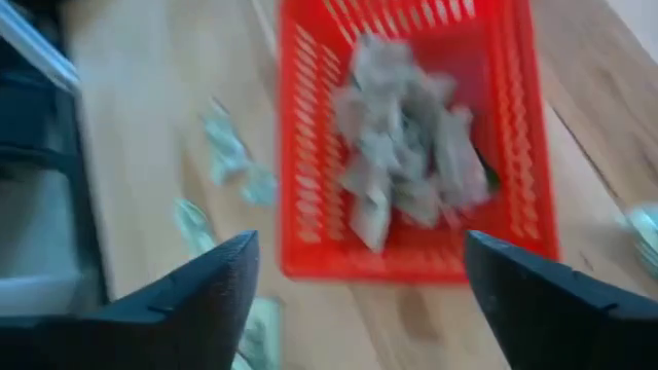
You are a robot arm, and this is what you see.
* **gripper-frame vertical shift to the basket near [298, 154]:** 1 centimetre up.
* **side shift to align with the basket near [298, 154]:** 3 centimetres to the left.
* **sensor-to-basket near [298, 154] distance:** 18 centimetres.
